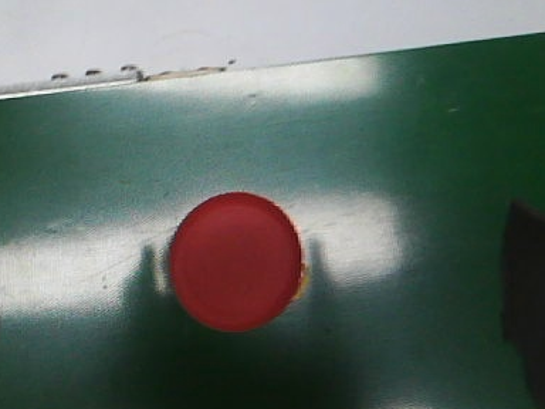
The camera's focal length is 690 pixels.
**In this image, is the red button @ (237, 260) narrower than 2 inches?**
yes

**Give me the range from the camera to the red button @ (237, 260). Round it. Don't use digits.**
seven inches

